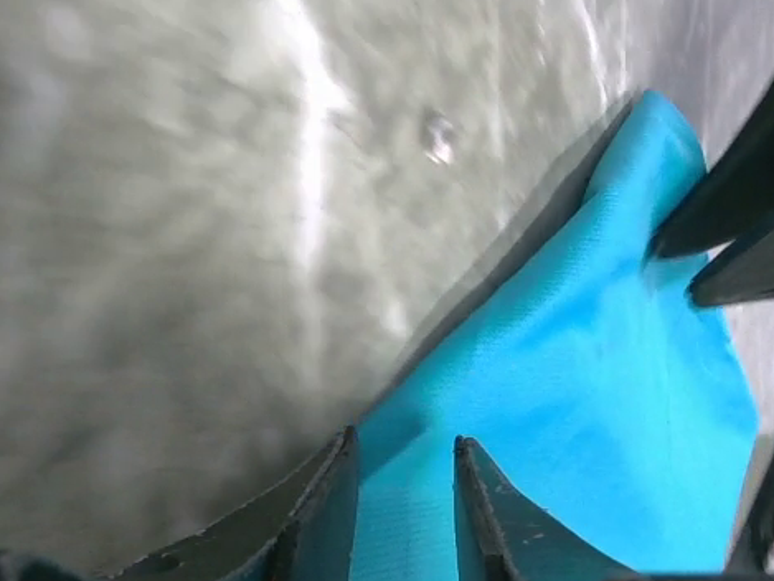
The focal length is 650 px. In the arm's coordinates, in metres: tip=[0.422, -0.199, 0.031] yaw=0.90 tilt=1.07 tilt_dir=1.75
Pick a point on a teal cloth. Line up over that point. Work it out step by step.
Teal cloth: pixel (603, 392)
Spot straight below the gripper: (348, 434)
Offset right in the picture ≈ 0.114 m
Offset up in the picture ≈ -0.003 m
Picture right, in the arm's axes = (cos(yaw), sin(yaw)) = (cos(0.90), sin(0.90)) = (0.622, 0.783)
Picture up, in the arm's axes = (-sin(yaw), cos(yaw)) = (-0.783, 0.622)
Move = offset right × picture right + offset up × picture up = 0.114 × (0.622, 0.783) + (-0.003) × (-0.783, 0.622) = (0.073, 0.087) m
Target = tip + move = (0.422, -0.199) + (0.073, 0.087) = (0.495, -0.112) m
Length of the move = √(0.073² + 0.087²) = 0.114 m
Lined up before the move (within 0.02 m)? 0.114 ≥ 0.02, so no
